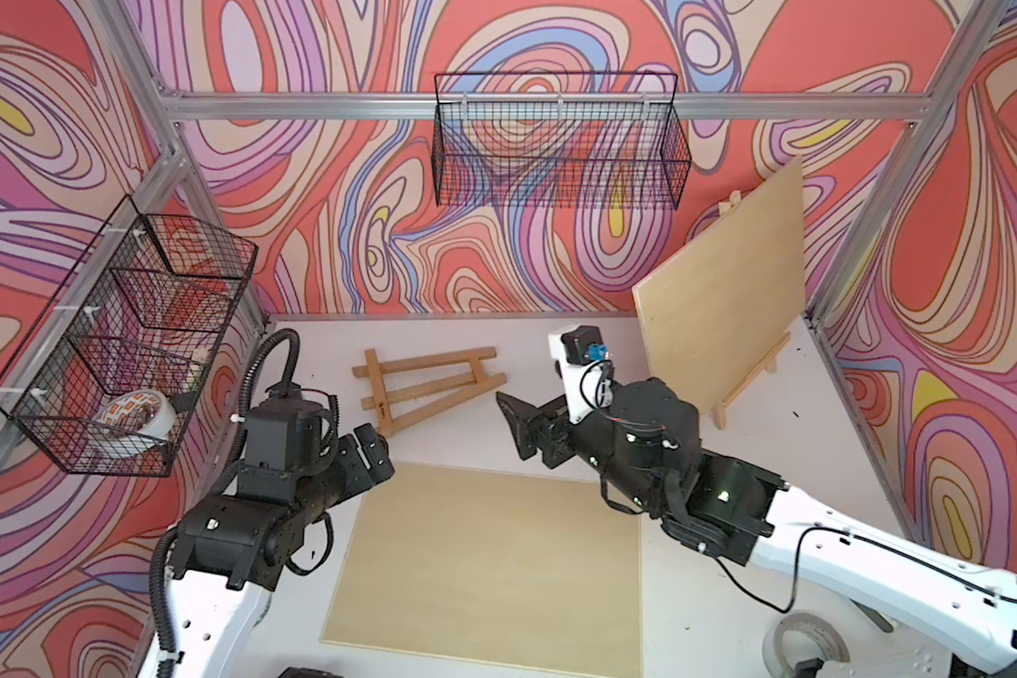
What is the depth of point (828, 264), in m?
1.178
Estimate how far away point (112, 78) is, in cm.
82.2
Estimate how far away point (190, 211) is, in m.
1.021
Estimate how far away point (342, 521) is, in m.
0.928
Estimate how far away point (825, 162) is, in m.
1.006
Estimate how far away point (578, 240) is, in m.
1.133
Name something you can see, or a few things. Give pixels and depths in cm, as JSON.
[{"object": "patterned tape roll", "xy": [151, 411], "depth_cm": 72.8}]
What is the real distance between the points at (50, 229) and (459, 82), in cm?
58.7
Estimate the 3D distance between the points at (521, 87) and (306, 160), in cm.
38.5
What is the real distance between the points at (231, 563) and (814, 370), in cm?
107.5
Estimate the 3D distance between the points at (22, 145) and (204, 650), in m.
0.621
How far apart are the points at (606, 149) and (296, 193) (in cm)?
54.9
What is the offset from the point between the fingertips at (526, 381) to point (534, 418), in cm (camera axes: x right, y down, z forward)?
0.5, 3.5, -9.2
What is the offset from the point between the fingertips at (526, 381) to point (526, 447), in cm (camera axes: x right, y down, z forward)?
-0.2, 6.5, -7.6
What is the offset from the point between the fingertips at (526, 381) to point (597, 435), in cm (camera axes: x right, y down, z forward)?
6.5, 5.0, -10.4
